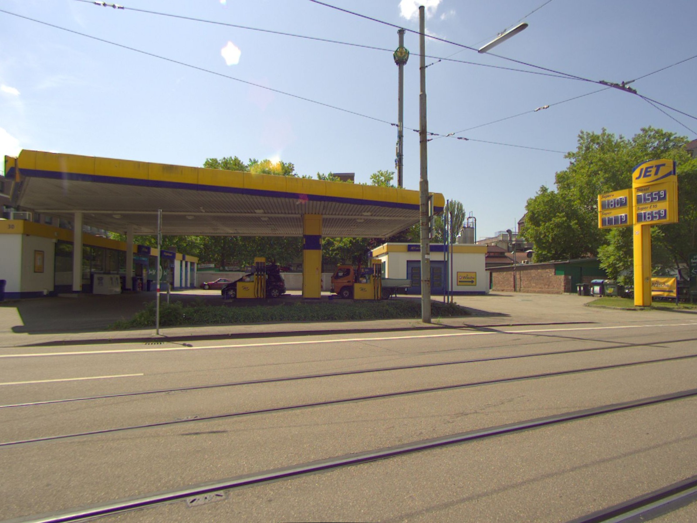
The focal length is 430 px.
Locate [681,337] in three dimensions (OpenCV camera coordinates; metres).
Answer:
(8.85, 1.94, 11.78)

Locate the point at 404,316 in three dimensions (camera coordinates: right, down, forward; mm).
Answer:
(2049, 1977, 16029)

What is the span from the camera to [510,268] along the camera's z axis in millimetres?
54691

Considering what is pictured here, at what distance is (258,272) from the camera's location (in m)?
23.2

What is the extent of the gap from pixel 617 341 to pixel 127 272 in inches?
1128

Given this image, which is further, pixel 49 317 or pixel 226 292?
pixel 226 292

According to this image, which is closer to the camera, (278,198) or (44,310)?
(44,310)

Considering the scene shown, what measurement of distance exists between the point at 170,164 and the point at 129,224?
50.9ft

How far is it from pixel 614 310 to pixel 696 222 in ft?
60.2

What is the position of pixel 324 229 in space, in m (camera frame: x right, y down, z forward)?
(-1.96, -2.47, 34.20)

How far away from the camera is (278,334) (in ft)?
39.1

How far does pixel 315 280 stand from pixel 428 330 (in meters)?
11.1

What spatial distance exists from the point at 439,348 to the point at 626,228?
27758 millimetres

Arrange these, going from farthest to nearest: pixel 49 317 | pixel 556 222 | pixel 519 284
pixel 519 284 → pixel 556 222 → pixel 49 317

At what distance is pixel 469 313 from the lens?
715 inches

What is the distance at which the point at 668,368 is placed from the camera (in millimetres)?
7239

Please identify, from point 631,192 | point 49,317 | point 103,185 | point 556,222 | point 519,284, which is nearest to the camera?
point 49,317

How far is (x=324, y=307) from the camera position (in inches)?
647

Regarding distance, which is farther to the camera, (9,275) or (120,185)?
(9,275)

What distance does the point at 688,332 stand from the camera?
12.9 meters

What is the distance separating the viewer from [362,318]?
1547 cm

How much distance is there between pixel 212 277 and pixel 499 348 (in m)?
45.3

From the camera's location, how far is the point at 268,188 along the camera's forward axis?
17.9m
